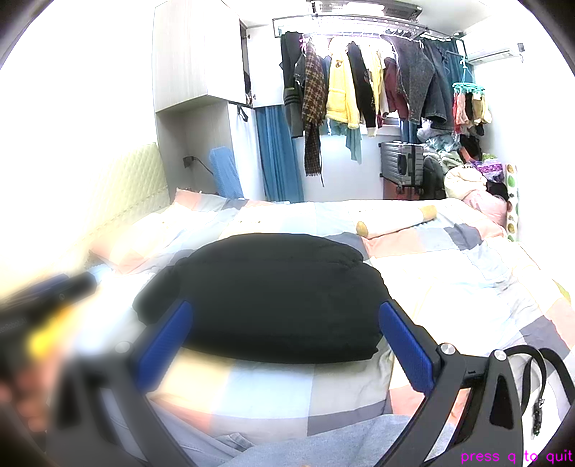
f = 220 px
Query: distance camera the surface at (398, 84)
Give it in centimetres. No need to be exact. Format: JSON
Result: {"value_cm": 131}
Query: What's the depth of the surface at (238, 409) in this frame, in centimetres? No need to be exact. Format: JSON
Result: {"value_cm": 29}
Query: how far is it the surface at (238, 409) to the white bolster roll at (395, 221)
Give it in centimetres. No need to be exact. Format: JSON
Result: {"value_cm": 79}
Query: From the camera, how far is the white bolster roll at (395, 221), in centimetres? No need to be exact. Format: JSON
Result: {"value_cm": 78}
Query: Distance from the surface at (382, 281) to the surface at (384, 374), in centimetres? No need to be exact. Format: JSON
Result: {"value_cm": 19}
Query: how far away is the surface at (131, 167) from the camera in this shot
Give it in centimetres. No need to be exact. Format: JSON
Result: {"value_cm": 106}
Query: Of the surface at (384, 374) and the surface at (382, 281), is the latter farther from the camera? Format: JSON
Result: {"value": true}
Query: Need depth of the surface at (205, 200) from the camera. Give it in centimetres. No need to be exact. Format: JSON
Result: {"value_cm": 128}
